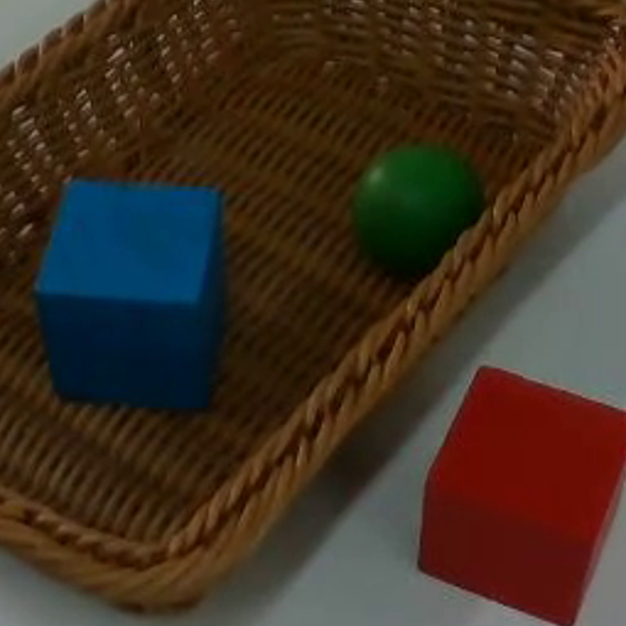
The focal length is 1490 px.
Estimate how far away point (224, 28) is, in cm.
59.0
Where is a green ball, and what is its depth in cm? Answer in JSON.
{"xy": [421, 192], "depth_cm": 48.8}
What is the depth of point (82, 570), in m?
0.390
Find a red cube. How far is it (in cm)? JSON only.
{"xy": [529, 470], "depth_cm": 42.1}
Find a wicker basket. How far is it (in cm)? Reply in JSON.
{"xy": [305, 35], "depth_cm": 59.9}
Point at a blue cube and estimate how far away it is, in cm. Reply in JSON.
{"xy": [131, 285], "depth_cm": 44.5}
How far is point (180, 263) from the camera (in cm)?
45.1
